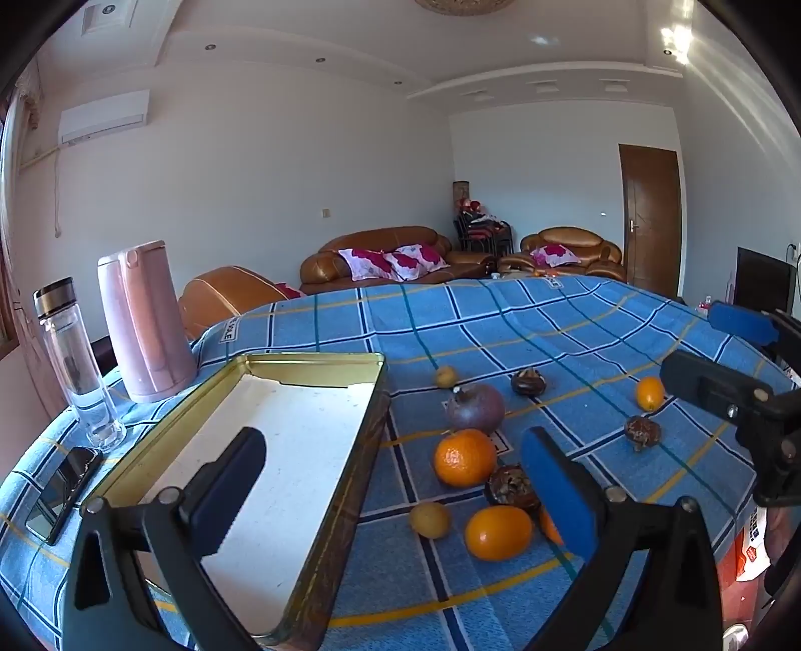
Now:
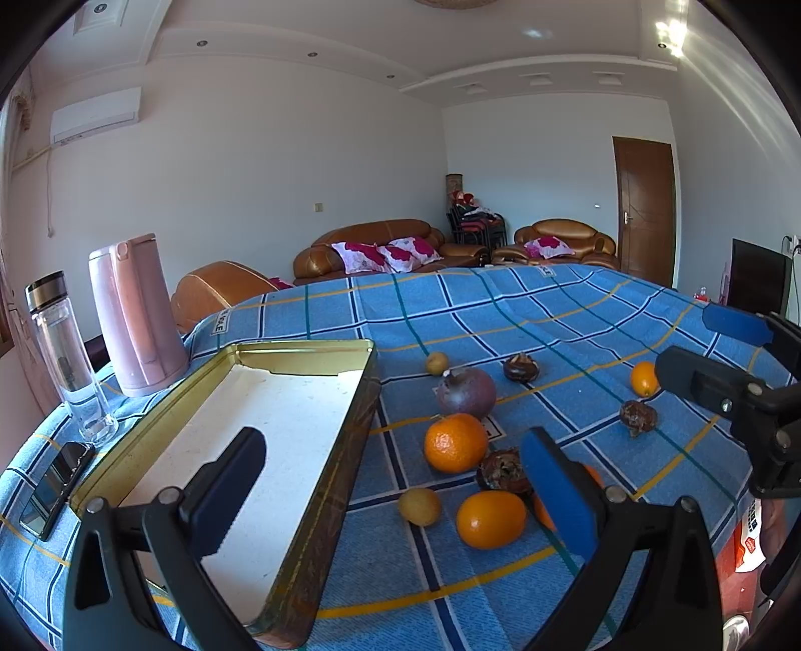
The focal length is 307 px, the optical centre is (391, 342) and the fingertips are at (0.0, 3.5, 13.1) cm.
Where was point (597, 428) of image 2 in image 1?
[602, 443]
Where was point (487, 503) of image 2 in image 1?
[495, 517]
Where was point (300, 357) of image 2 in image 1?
[310, 368]
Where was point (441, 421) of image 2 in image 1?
[451, 437]
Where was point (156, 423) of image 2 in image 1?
[166, 433]
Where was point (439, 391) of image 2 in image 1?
[448, 406]
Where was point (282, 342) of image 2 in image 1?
[292, 354]
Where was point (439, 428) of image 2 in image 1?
[449, 443]
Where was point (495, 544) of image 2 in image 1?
[502, 556]
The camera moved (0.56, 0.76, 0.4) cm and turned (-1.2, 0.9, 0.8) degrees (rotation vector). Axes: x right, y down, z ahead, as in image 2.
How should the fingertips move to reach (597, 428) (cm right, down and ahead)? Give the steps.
Same point in image 1: (602, 443)
Lens distortion: too large to triangulate
Depth by eye ≈ 21.8 cm
Right of the camera ≈ 18.2 cm
Down from the camera ≈ 7.6 cm
Offset = (right, down, depth) - fingertips = (18.2, 7.6, 21.8) - (0.0, 3.5, 13.1) = (18.2, 4.1, 8.7) cm
Between the fingers? no
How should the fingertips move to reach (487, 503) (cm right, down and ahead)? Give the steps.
Same point in image 1: (495, 517)
Lens distortion: too large to triangulate
Depth by eye ≈ 14.4 cm
Right of the camera ≈ 5.2 cm
Down from the camera ≈ 8.8 cm
Offset = (right, down, depth) - fingertips = (5.2, 8.8, 14.4) - (0.0, 3.5, 13.1) = (5.2, 5.3, 1.3) cm
Between the fingers? no
